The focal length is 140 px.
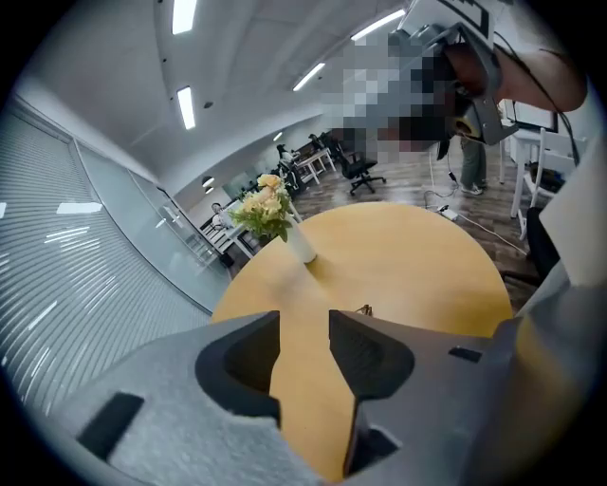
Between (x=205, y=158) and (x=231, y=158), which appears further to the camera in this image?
(x=231, y=158)

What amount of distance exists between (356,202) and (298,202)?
6.558 feet

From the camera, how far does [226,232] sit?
1.928m

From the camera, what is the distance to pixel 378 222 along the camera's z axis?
19.19 inches

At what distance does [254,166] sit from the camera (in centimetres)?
438.8

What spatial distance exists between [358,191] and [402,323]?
266.9cm

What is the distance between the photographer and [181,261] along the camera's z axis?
1.213m

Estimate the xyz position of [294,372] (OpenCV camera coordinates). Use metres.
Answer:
(-0.019, 0.298, 0.261)

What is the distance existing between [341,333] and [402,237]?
417 millimetres

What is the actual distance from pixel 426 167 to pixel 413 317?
113.73 inches

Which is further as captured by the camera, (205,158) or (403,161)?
(205,158)

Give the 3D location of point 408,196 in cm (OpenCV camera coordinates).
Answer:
(140.9, -61.4, 161.5)

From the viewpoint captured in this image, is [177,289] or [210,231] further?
[210,231]

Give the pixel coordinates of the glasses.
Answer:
(364, 309)

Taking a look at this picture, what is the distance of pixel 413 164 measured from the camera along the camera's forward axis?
7.062 feet

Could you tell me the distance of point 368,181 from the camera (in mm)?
2563

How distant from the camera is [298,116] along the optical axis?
12.980 ft

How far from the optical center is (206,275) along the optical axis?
1.569m
